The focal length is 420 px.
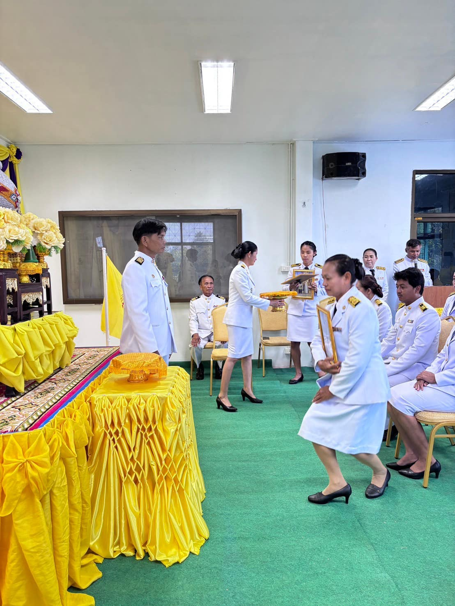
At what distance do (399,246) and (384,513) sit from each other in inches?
176

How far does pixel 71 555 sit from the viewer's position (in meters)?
1.72

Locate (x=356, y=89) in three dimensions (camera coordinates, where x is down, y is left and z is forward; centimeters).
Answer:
(-209, -127, 408)

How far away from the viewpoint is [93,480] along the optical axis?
6.48 ft

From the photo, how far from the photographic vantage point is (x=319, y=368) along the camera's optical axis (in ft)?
7.89

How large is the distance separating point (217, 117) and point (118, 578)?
445 cm

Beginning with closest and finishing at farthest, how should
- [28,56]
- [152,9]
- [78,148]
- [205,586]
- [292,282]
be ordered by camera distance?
[205,586] < [152,9] < [28,56] < [292,282] < [78,148]

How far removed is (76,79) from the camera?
3734 millimetres

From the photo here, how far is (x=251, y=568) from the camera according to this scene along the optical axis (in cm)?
193

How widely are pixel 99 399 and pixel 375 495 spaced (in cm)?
174

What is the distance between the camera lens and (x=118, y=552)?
2.00m

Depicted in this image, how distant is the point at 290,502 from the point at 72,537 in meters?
1.30

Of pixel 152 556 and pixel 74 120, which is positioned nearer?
pixel 152 556

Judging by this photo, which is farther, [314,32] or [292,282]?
[292,282]

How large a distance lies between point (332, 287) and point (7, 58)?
10.4ft

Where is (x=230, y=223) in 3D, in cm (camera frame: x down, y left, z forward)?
(-113, -4, 593)

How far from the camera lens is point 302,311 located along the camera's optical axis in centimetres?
525

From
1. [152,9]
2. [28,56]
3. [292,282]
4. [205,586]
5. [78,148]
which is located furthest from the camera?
[78,148]

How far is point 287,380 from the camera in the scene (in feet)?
17.4

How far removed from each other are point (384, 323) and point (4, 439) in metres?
3.20

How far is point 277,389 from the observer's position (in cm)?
488

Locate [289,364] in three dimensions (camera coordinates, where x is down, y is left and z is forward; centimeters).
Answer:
(89, -89, 603)

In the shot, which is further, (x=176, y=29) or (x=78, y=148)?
(x=78, y=148)
